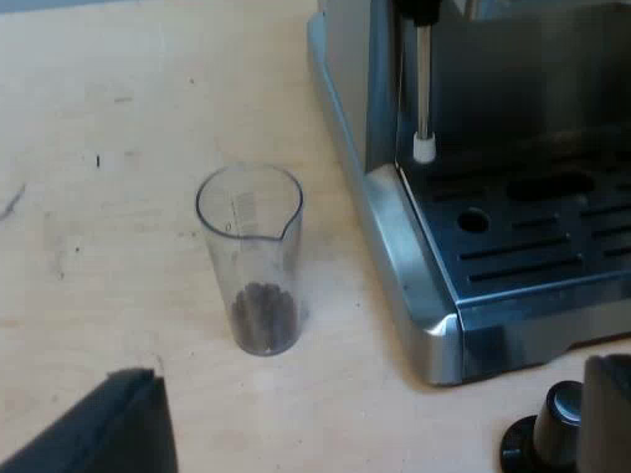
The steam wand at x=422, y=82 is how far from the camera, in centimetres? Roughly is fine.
About 39cm.

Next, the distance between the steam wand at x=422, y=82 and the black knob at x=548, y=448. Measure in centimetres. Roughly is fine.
About 19cm.

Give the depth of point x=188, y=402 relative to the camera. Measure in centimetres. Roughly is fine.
About 42cm.

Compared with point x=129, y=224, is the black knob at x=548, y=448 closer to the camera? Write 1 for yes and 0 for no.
1

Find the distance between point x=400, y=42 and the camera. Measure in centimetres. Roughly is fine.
About 40cm.

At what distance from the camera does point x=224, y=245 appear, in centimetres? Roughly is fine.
About 36cm.

